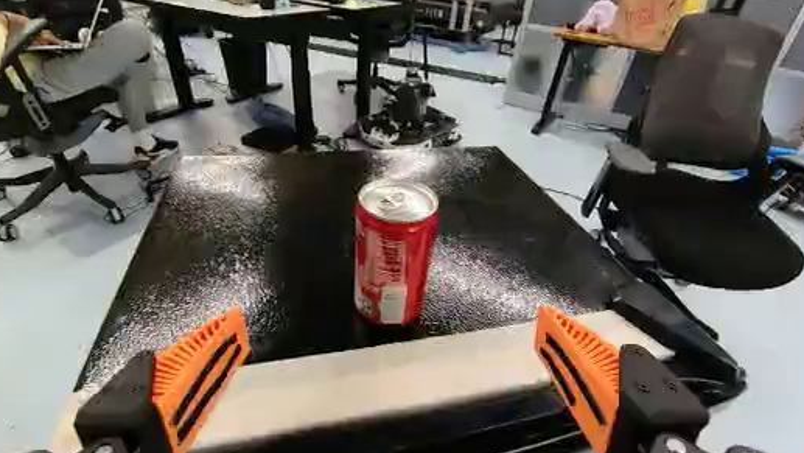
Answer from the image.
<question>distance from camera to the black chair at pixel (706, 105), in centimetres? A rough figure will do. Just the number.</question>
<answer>119</answer>
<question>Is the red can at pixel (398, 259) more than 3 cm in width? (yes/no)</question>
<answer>yes</answer>
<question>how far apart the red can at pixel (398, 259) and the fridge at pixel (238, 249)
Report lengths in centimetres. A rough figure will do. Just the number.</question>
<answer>18</answer>
